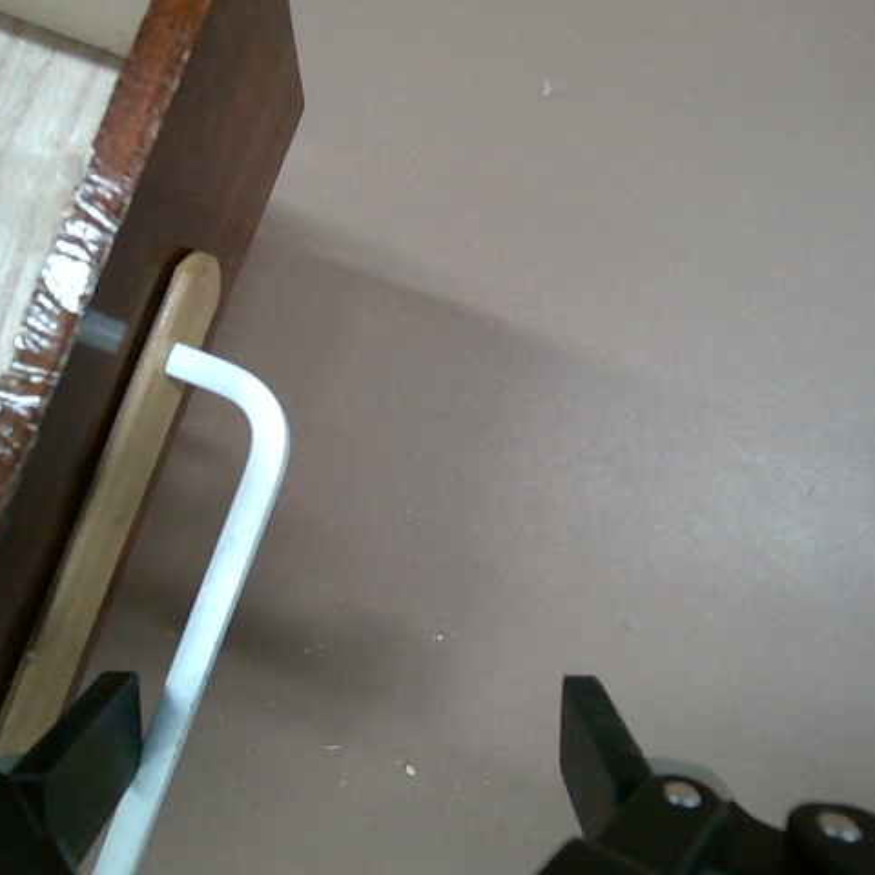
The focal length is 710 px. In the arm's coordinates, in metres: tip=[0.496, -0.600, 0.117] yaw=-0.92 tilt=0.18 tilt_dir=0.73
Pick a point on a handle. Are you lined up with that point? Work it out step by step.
Handle: pixel (230, 547)
Going straight down, the gripper lands at: (378, 625)
Error right in the image ≈ -0.020 m
Error up in the image ≈ 0.040 m
Image right, in the arm's axes = (cos(yaw), sin(yaw)) = (cos(-0.92), sin(-0.92)) = (0.606, -0.796)
Image up, in the arm's axes = (-sin(yaw), cos(yaw)) = (0.796, 0.606)
Move = error right × image right + error up × image up = -0.020 × (0.606, -0.796) + 0.040 × (0.796, 0.606) = (0.020, 0.040) m
Goal = tip + move = (0.496, -0.600) + (0.020, 0.040) = (0.516, -0.560) m
Length of the move = √(0.020² + 0.040²) = 0.045 m
Lined up (within 0.02 m)? 0.045 ≥ 0.02, so no
